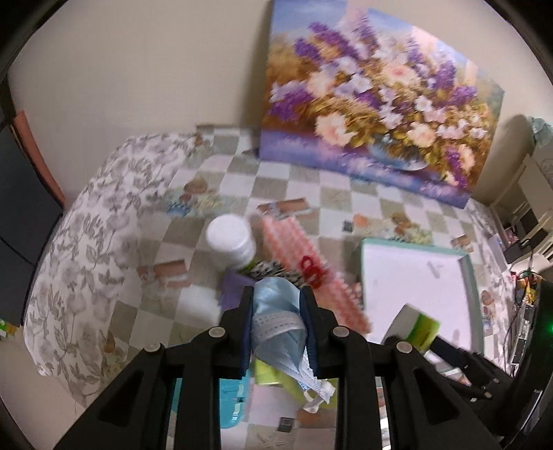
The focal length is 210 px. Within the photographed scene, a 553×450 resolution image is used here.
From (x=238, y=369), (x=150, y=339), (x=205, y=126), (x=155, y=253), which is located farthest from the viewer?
(x=205, y=126)

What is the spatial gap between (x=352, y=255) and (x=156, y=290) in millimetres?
328

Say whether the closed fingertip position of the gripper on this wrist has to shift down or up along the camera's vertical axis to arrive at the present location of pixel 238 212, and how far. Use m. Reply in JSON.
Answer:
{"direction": "up", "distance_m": 0.081}

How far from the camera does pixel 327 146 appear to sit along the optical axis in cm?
41.2

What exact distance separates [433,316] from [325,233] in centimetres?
25.7

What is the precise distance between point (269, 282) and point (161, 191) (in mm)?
381

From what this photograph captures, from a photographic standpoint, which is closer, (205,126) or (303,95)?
(303,95)

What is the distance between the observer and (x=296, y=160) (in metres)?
0.445

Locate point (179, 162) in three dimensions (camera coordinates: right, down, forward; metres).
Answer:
(-0.228, -0.180, 0.447)

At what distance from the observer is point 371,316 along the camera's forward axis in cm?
28.6

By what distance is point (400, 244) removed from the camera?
1.080 feet

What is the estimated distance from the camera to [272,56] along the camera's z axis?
0.297 m

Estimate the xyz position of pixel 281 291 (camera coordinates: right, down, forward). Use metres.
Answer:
(0.003, 0.032, 0.123)

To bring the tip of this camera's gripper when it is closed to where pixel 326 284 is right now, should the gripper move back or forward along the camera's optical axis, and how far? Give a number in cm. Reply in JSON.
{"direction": "forward", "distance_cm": 15.3}

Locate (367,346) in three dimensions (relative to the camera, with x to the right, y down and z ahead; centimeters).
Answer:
(3.3, 3.9, 6.4)

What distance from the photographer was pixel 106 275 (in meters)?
0.291

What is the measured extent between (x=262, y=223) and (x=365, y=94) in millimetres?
328

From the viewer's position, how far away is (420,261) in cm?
33.9

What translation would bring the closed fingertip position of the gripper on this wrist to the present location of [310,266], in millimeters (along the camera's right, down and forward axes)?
(47, 4, 154)

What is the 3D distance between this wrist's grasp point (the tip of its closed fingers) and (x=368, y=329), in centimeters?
18.4

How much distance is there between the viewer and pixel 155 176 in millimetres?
421

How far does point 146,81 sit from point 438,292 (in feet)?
2.849

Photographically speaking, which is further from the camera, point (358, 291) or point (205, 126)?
point (205, 126)

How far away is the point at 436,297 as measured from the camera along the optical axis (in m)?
0.302

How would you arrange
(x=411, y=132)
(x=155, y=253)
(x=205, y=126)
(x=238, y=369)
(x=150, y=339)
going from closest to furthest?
(x=238, y=369) < (x=150, y=339) < (x=155, y=253) < (x=411, y=132) < (x=205, y=126)

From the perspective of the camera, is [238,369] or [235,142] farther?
[235,142]

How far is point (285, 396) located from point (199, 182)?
0.413 m
